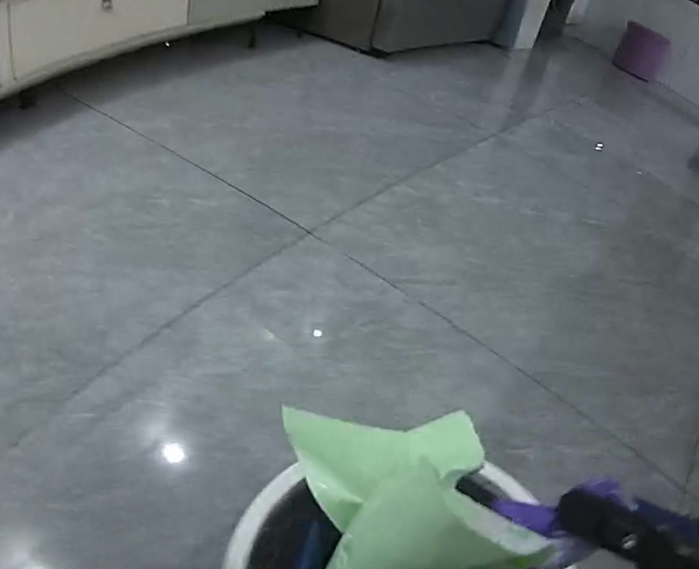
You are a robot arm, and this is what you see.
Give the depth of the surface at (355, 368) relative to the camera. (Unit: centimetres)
About 75.8 centimetres from the camera.
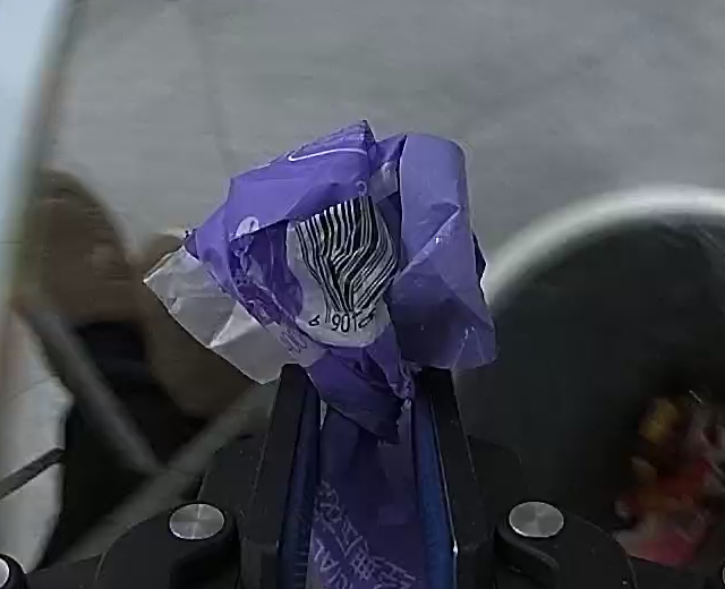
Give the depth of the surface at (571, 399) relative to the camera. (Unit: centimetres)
About 42.7 centimetres from the camera.
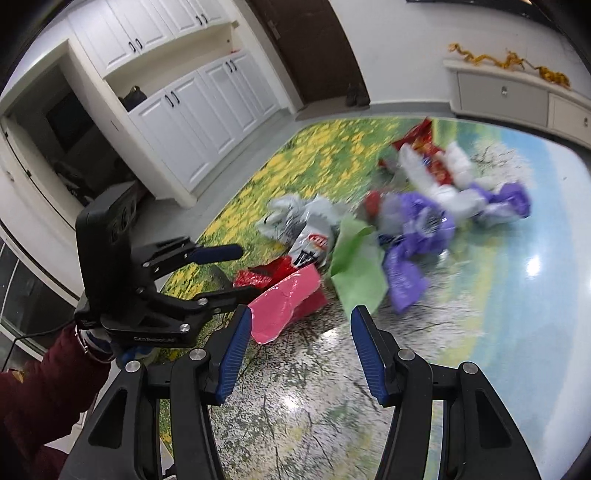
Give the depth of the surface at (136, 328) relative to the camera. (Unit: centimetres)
About 12.1 centimetres from the camera.
